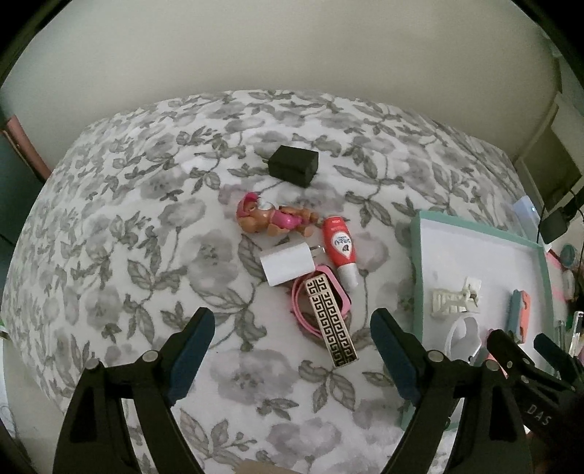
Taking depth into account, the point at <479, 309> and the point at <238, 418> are 25 centimetres apart.
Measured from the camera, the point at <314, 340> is 20 centimetres away.
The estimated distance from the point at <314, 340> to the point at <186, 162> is 28 centimetres.
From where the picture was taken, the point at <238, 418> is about 16 centimetres away.
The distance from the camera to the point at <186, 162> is 28 centimetres.
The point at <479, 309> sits 15 centimetres from the camera.
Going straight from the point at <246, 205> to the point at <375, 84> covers 40 centimetres.
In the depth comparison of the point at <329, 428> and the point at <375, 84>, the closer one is the point at <329, 428>.
